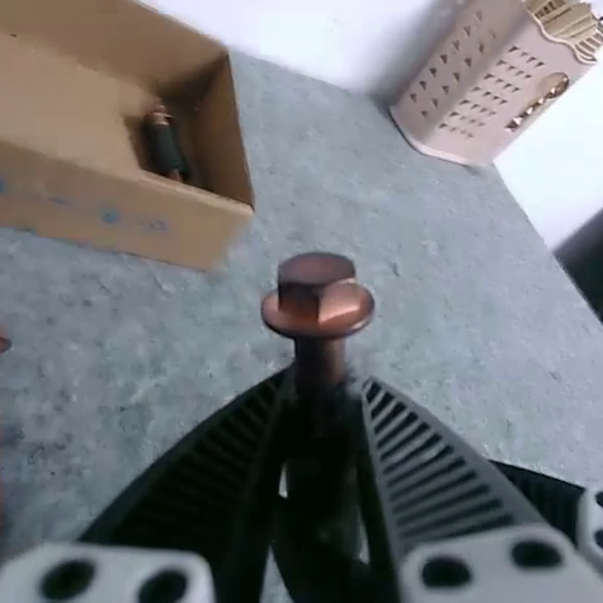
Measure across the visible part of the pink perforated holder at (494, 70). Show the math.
True span ≈ 15.4 cm
Edges: (436, 156), (538, 22)
Apparent span = √((538 − 436)² + (156 − 22)²) = 168 px
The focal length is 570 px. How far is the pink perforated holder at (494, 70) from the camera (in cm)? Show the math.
Depth = focal length × true span / apparent span = 570 × 15.4 / 168 = 52.2 cm
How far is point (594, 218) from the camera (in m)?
1.12
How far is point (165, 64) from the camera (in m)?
0.36
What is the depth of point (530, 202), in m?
0.94
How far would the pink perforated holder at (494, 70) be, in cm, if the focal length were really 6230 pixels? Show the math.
Depth = focal length × true span / apparent span = 6230 × 15.4 / 168 = 571.1 cm
